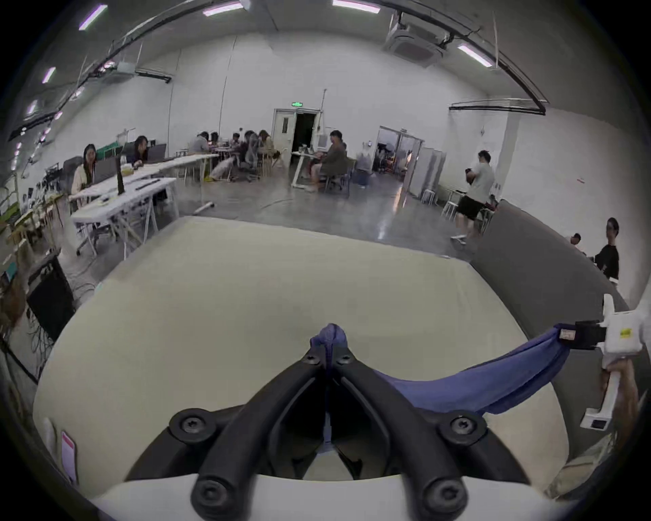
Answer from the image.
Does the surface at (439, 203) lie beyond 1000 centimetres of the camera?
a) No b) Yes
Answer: a
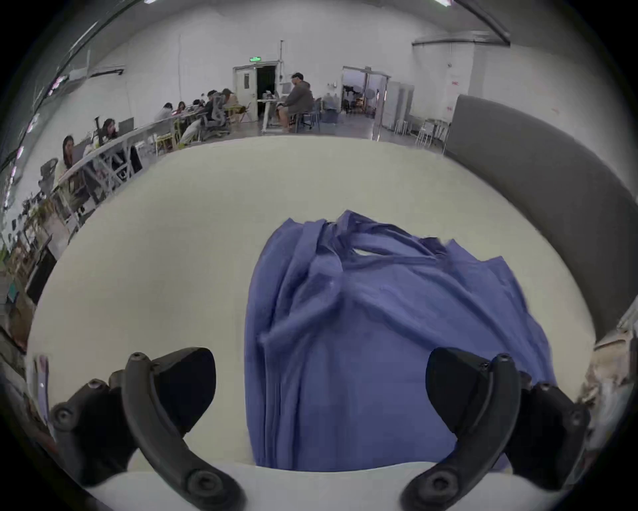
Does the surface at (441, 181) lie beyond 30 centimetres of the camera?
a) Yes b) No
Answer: a
